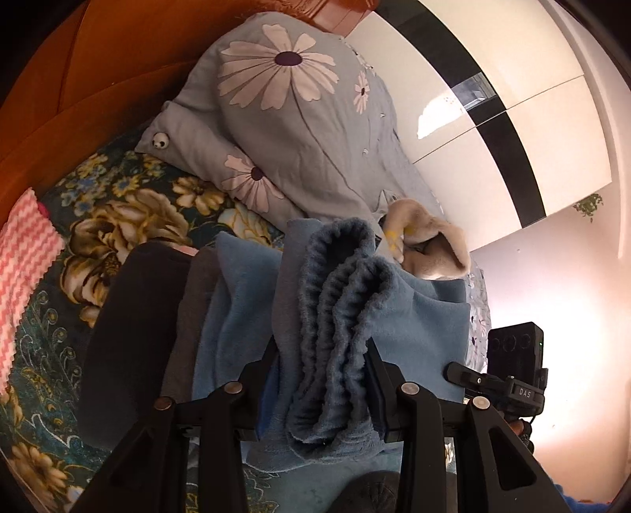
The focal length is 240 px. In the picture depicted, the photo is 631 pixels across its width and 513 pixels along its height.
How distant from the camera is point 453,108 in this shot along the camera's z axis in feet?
3.69

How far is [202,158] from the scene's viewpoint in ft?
1.07

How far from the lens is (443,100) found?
1.11m

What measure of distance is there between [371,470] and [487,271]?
341.8cm

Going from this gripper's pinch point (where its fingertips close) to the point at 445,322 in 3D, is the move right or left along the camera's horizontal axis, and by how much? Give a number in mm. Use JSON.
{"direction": "right", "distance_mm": 112}

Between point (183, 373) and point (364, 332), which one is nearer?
point (364, 332)

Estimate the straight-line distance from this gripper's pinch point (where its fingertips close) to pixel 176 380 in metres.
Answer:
0.11

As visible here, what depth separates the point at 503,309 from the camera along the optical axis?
7.915ft

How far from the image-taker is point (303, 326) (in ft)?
0.35

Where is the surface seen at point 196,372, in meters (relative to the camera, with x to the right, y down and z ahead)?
(-0.081, 0.064, 0.139)

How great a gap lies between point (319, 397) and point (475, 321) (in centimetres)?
135.4

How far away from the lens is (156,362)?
0.15 m

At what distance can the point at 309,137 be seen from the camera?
35.0 cm

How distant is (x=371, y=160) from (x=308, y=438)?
0.94 m

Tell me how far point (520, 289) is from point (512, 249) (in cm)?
68.0

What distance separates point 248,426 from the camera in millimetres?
65

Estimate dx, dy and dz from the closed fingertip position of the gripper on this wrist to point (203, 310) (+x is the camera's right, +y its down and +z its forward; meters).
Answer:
(-0.087, -0.009, 0.038)

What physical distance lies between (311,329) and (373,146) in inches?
36.32

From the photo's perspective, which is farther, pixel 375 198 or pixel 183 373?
pixel 375 198

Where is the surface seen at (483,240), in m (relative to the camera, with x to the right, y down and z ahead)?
(1.500, -0.330, 1.827)

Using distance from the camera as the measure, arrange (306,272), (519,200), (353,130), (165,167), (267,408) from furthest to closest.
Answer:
(519,200), (353,130), (165,167), (306,272), (267,408)

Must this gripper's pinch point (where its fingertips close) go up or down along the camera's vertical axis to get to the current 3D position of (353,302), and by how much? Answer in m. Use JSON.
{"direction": "up", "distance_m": 0.024}

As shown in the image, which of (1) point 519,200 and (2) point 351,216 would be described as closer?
(2) point 351,216

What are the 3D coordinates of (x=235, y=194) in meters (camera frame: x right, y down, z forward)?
(-0.144, -0.142, 0.387)

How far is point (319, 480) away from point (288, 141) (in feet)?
1.91

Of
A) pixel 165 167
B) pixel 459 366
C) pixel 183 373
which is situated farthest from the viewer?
pixel 165 167

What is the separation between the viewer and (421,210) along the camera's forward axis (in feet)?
1.90
